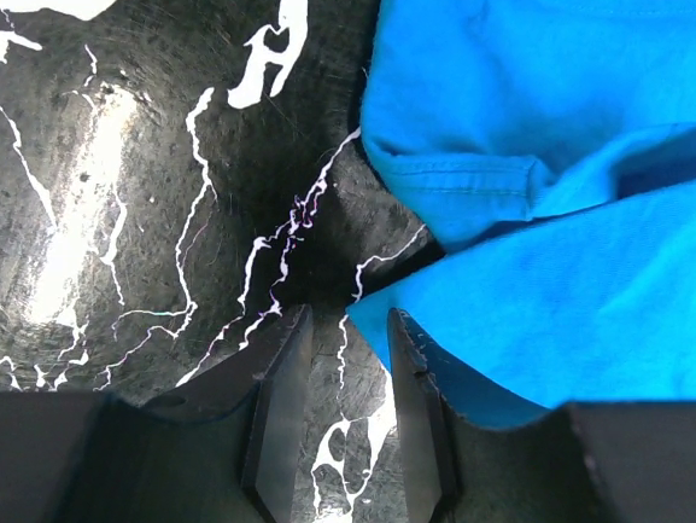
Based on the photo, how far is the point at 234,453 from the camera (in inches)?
2.64

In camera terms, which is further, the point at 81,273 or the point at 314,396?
the point at 314,396

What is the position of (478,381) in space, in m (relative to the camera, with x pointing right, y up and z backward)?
(0.025, -0.023, -0.089)

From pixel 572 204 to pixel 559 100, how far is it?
0.111 feet

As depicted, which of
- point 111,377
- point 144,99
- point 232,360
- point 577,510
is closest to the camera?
point 577,510

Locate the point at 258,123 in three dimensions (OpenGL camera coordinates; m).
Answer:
(-0.025, 0.039, -0.132)

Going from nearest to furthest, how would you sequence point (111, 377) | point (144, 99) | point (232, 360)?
1. point (232, 360)
2. point (144, 99)
3. point (111, 377)

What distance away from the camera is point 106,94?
12.2 cm

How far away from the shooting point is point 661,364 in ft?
0.599

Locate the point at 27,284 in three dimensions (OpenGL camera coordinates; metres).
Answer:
(-0.090, -0.006, -0.132)

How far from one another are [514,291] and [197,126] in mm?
109

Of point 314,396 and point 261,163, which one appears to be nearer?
point 261,163

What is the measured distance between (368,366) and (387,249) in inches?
1.67

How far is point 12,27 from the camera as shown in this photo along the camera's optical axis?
0.372 feet

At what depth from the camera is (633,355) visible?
0.579ft

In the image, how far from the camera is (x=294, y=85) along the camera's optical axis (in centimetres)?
13.1

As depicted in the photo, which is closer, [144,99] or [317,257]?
[144,99]

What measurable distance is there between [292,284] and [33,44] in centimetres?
9.2

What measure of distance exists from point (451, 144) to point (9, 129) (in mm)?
118

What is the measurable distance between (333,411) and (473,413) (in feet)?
0.334

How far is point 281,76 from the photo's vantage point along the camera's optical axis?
13.0 cm

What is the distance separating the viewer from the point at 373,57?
0.125 metres

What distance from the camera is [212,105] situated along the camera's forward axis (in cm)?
12.8
